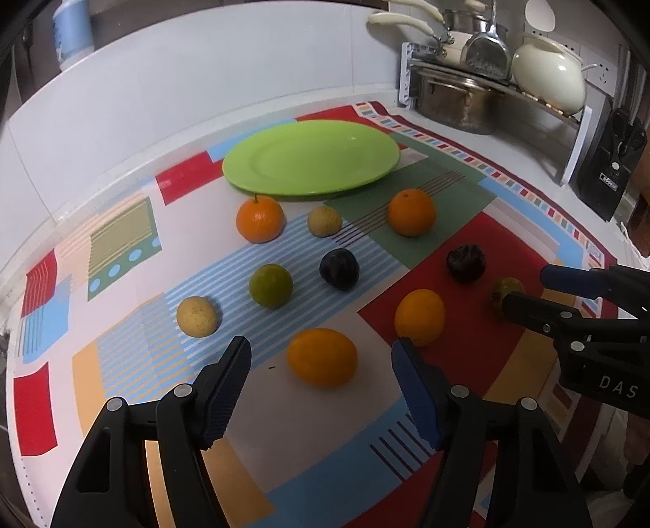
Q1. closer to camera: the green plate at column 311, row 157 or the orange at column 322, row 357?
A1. the orange

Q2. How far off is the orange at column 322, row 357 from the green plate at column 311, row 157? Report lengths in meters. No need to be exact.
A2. 0.26 meters

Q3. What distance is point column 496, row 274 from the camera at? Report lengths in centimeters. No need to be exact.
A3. 18 centimeters

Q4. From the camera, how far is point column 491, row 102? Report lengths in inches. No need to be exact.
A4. 14 inches

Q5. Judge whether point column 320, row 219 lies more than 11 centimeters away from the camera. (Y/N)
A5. Y

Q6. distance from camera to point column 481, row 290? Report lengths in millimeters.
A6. 170 millimeters

